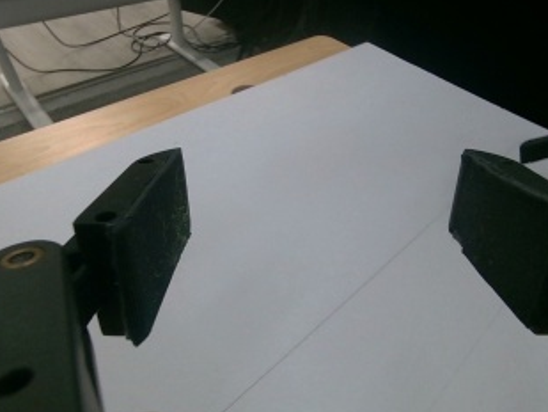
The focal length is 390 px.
Tell me how far into the scene the point at 128,393 sits, measured from the camera. Use inches. It's roughly 9.9 in from the lens.
Tell me how far into the scene the point at 467,354 sits, measured from the camera. Use inches. It's roughly 11.1 in from the lens.
Tell me how far into the scene the point at 281,210 sits, measured from the camera. Use inches. It's roughly 14.7 in from the lens.
Tell me how far into the scene the point at 277,54 sits, measured from the camera. Use inches. It's roughly 26.1 in from the lens.
Tell me how far into the scene the point at 538,395 sits, measured from the camera. Use inches. It's roughly 10.3 in from the lens.
